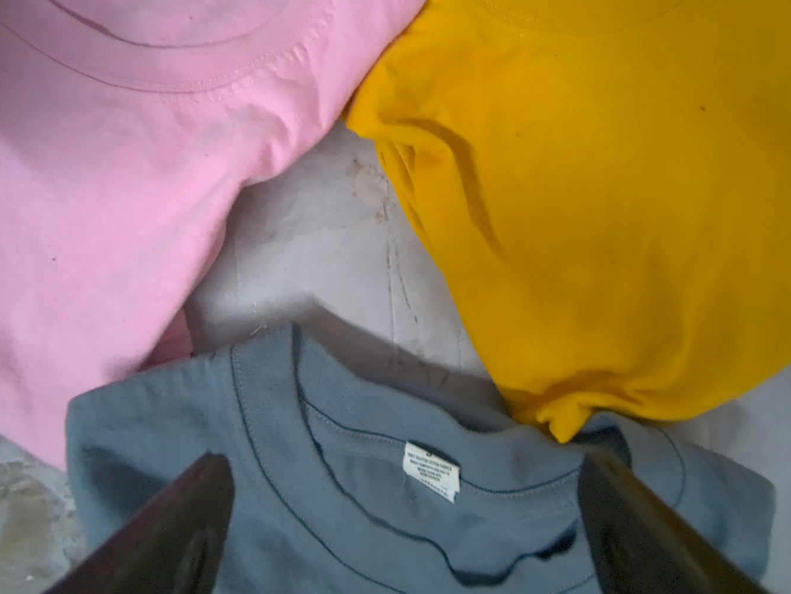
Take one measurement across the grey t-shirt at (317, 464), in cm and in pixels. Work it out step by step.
Real size ≈ 27.1 cm
Edge pixels: (68, 463), (742, 466)
Apparent size = √((742 - 68)² + (466 - 463)²) = 674 px
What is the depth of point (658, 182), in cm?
17.1
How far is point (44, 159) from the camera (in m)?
0.16
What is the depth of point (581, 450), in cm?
16.8
